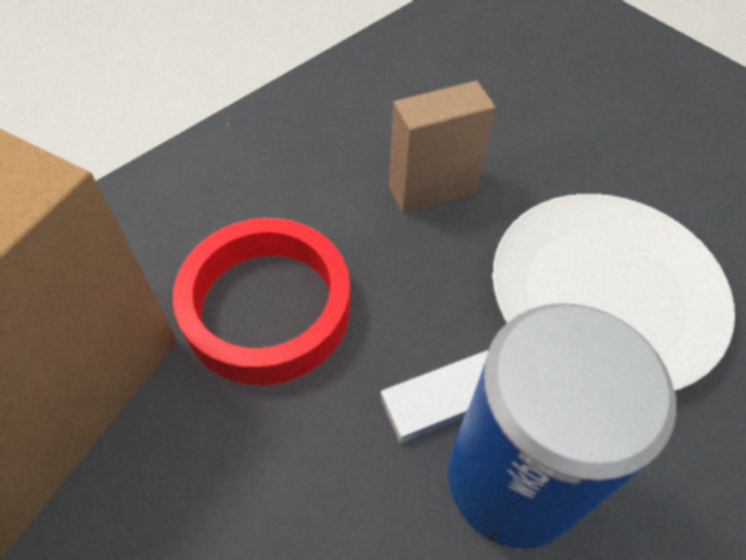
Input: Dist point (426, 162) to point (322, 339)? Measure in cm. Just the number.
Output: 12.4
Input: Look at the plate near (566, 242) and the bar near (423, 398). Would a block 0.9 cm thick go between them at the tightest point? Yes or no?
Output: Yes.
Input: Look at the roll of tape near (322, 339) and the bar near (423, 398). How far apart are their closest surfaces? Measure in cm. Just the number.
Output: 3.8
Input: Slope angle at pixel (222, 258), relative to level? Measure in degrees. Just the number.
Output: 90
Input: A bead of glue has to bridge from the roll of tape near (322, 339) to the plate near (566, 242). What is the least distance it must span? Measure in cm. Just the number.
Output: 8.3
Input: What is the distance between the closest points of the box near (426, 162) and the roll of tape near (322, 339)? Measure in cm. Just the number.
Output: 5.9
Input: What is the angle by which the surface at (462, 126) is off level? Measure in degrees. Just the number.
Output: 90
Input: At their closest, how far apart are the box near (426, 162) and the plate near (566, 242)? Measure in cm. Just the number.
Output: 3.8
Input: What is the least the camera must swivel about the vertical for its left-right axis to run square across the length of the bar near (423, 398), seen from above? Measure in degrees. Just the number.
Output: 66
